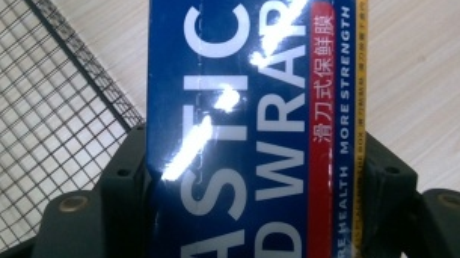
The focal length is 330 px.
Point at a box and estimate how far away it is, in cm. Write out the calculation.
Pixel: (260, 3)
Opposite edges: (149, 120), (363, 124)
Size in pixels = √((363 − 149)² + (124 − 120)²) = 214 px
Real size ≈ 5.0 cm
Depth = focal length × real size / size in pixels = 330 × 5.0 / 214 = 7.7 cm
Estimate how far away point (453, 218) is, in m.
0.063
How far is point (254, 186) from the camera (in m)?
0.075
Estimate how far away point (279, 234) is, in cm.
7.4
